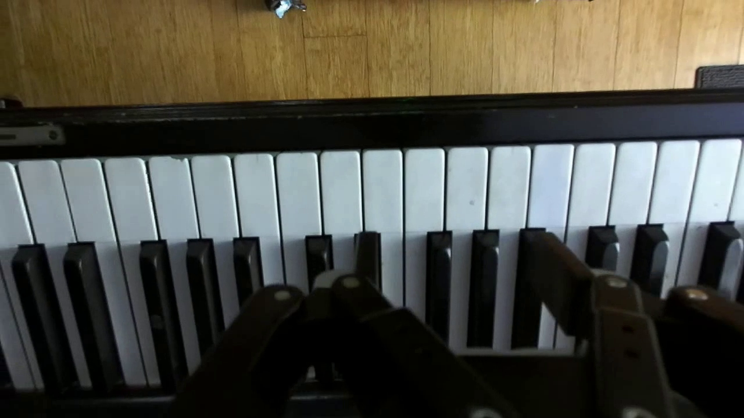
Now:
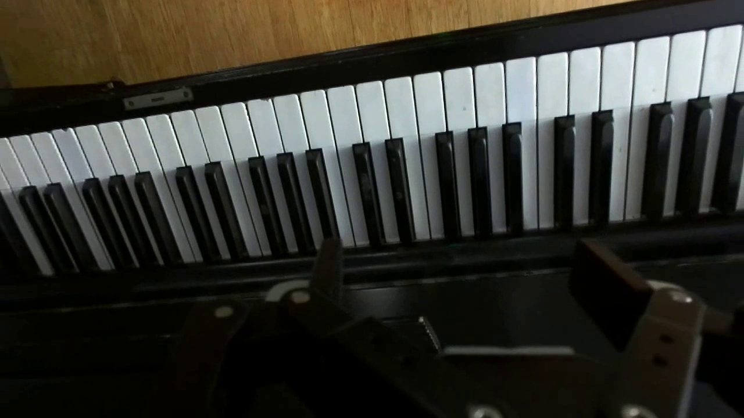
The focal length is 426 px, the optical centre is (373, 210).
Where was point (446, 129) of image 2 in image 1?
[443, 227]
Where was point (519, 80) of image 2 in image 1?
[550, 173]
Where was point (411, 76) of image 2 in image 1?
[402, 150]
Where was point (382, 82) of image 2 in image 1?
[360, 153]
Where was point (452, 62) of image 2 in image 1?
[459, 139]
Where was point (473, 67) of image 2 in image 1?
[490, 148]
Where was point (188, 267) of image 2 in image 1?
[18, 402]
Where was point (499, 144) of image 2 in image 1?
[513, 256]
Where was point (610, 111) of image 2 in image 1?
[660, 226]
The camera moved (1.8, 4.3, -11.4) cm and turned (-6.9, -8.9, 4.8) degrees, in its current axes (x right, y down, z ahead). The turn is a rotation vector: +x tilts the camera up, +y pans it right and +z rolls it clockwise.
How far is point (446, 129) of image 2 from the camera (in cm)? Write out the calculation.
In image 1: (443, 227)
Lens distortion: small
With the camera's turn undone = (443, 227) rotated by (6.9, 8.9, -4.8) degrees = (513, 166)
Parallax in x = 513 - 446 = 67 px
Pixels from centre = 513 - 373 = 140 px
Depth = (focal length · move right - pixels from centre · move ahead) / parallax = (426 · 1.8 - 140 · (-11.4)) / 67 = (766.8 - (-1596)) / 67 = 2362.8 / 67 = 35.3 cm
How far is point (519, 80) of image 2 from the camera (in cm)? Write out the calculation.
In image 1: (550, 173)
Lens distortion: small
With the camera's turn undone = (550, 173) rotated by (6.9, 8.9, -4.8) degrees = (632, 96)
Parallax in x = 632 - 519 = 113 px
Pixels from centre = 632 - 373 = 259 px
Depth = (focal length · move right - pixels from centre · move ahead) / parallax = (426 · 1.8 - 259 · (-11.4)) / 113 = (766.8 - (-2952.6)) / 113 = 3719.4 / 113 = 32.9 cm
